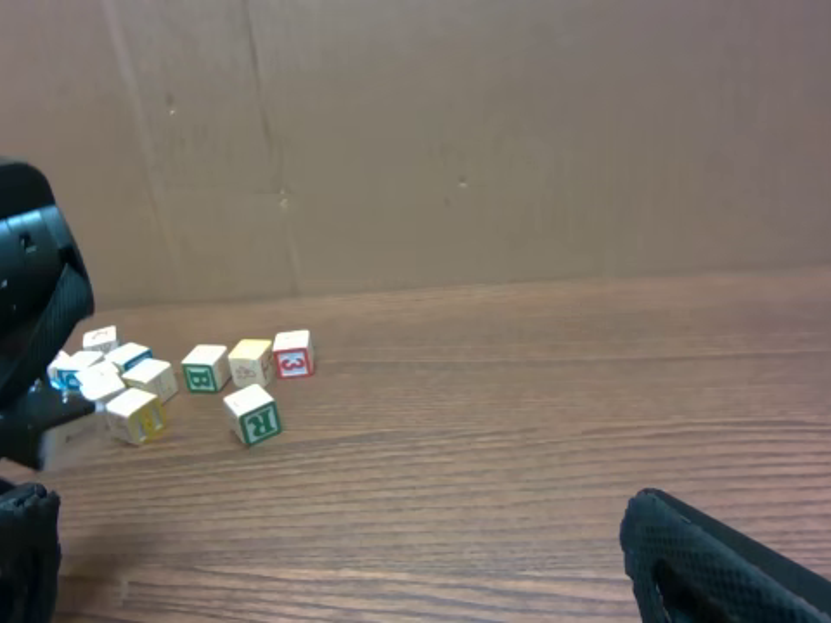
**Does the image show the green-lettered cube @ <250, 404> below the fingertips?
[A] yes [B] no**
B

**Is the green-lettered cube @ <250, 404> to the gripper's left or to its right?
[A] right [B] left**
B

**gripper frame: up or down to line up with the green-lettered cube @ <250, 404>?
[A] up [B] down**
B

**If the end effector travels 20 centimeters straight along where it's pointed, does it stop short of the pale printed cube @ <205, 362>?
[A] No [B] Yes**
B

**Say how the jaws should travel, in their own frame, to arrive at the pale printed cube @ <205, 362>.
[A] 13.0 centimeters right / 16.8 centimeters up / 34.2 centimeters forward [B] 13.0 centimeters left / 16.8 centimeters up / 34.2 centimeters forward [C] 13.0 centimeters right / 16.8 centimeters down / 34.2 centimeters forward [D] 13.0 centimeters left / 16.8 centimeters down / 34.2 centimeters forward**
D

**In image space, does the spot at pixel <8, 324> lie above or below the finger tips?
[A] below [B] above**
B

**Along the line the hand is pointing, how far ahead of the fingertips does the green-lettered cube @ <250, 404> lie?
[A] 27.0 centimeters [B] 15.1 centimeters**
A

